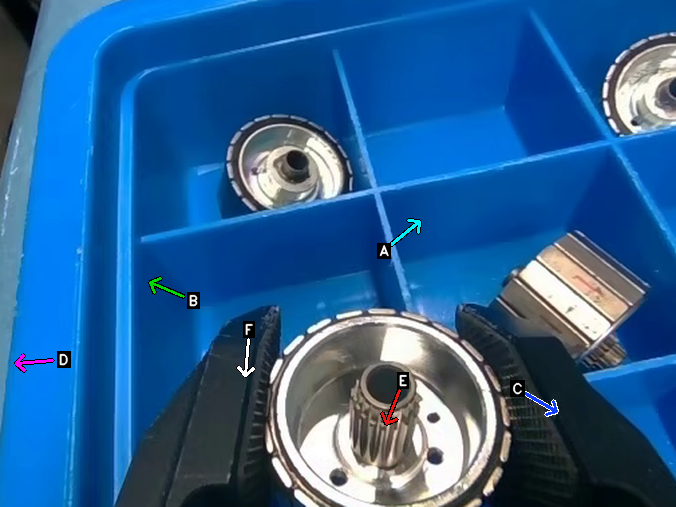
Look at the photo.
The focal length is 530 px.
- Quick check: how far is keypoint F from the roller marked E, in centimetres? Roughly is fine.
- 2cm.
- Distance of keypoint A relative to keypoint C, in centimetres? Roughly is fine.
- 7cm.
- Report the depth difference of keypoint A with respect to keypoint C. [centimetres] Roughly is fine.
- 7cm.
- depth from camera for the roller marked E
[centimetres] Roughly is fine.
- 7cm.
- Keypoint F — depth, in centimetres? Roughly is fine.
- 8cm.
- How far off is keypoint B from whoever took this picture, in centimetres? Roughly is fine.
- 12cm.
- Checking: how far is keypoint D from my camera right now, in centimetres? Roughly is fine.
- 9cm.
